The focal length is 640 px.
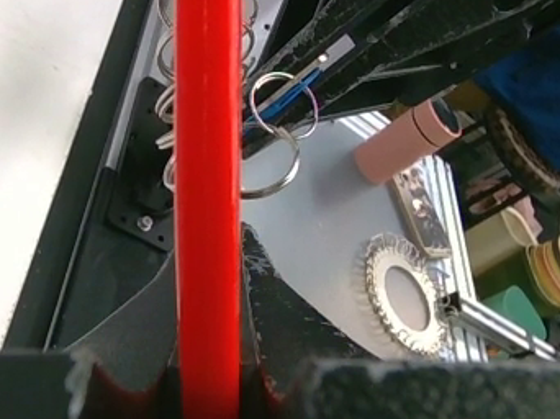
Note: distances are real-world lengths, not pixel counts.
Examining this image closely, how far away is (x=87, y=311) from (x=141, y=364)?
45.4cm

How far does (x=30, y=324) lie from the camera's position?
0.466 metres

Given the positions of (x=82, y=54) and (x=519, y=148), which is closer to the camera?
(x=82, y=54)

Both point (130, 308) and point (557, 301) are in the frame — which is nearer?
point (130, 308)

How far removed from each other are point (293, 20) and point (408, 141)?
2.171 feet

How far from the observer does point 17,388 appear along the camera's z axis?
1.28 inches

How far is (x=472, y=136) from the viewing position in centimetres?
208.9

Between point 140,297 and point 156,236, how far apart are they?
1.611 feet

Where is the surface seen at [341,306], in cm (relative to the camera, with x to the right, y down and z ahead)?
(6.7, 10.7, 73.2)

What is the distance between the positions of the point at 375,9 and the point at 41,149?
1.436 ft

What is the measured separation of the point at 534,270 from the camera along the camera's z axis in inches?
98.76

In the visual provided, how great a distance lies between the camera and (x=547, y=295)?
97.76 inches

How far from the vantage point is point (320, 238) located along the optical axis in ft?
2.512

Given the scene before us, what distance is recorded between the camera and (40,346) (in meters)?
0.464

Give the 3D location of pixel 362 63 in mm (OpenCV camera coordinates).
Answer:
(22, -39, 172)

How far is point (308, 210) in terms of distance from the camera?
77.2cm

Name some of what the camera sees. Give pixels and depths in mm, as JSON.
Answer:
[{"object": "red handle", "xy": [212, 92], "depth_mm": 76}]

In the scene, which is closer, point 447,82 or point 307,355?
point 307,355
